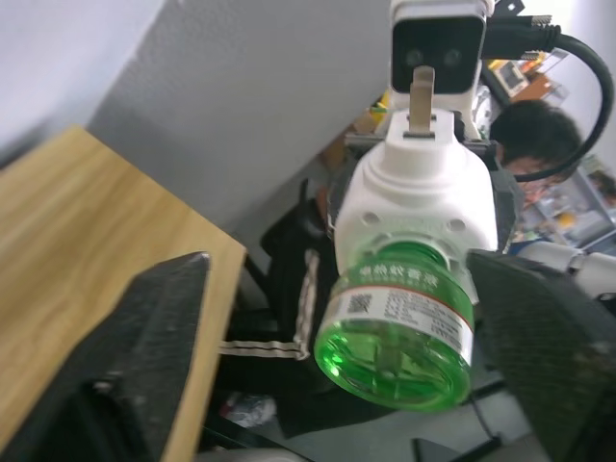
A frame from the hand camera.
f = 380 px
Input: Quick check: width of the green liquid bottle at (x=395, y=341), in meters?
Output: 0.039
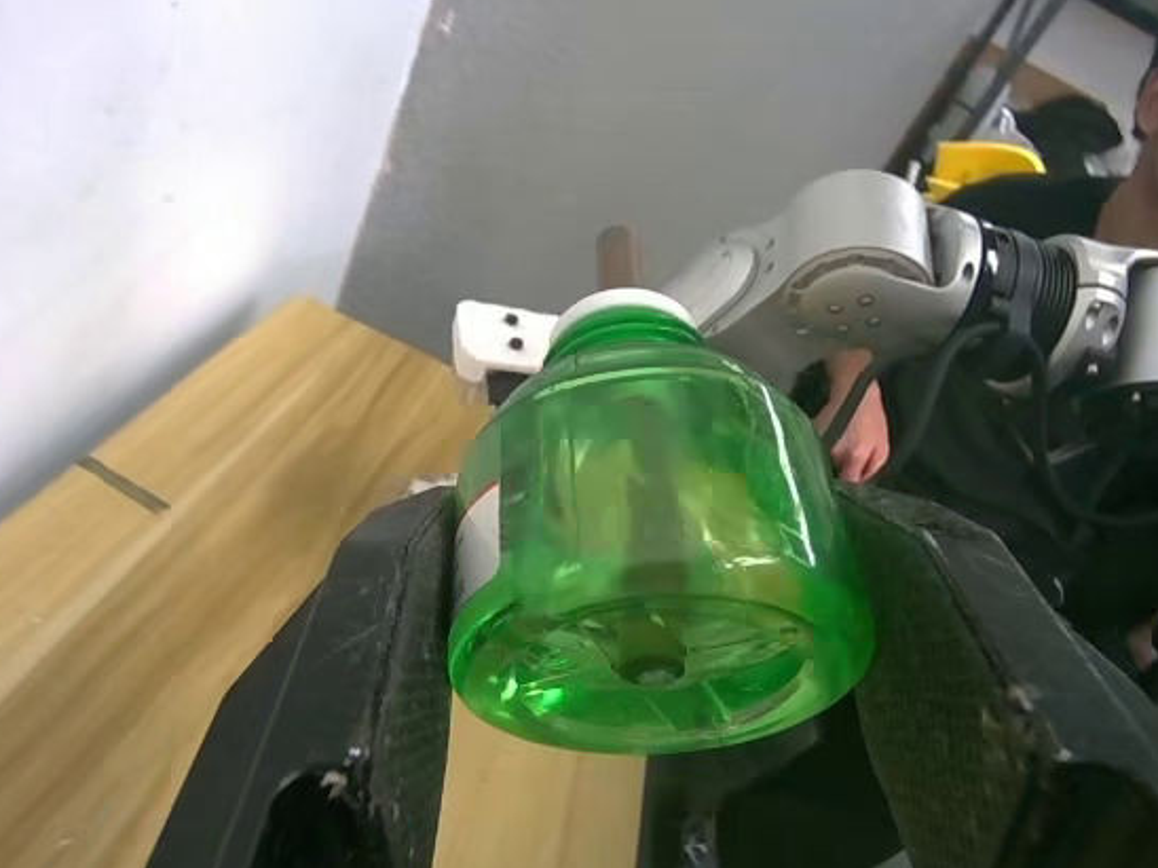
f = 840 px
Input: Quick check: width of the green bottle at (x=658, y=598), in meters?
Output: 0.038
